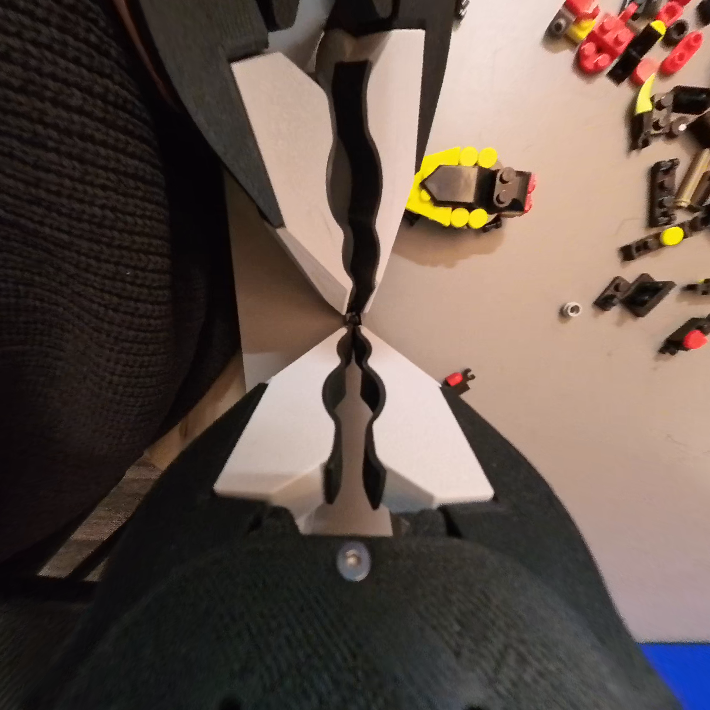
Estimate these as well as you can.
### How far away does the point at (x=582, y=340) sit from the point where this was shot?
The point at (x=582, y=340) sits about 16.0 centimeters away.

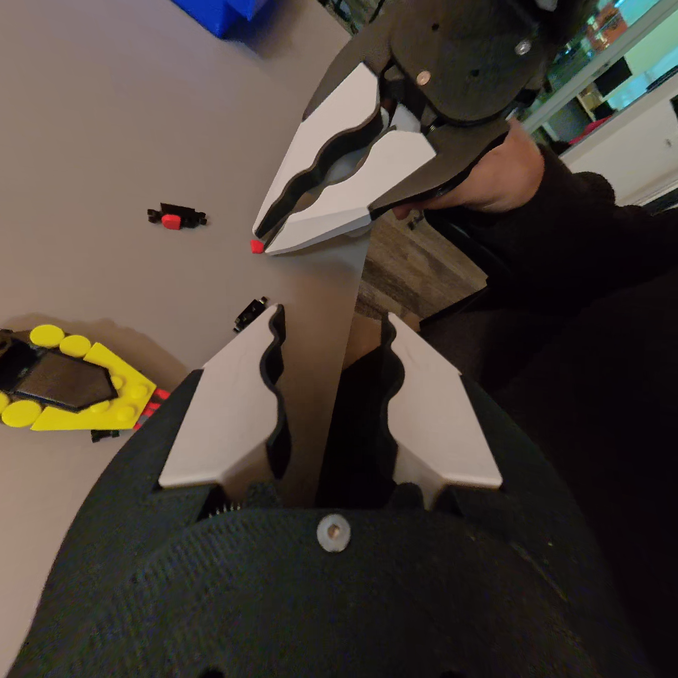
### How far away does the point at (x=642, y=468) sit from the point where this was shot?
The point at (x=642, y=468) sits about 11.6 centimeters away.

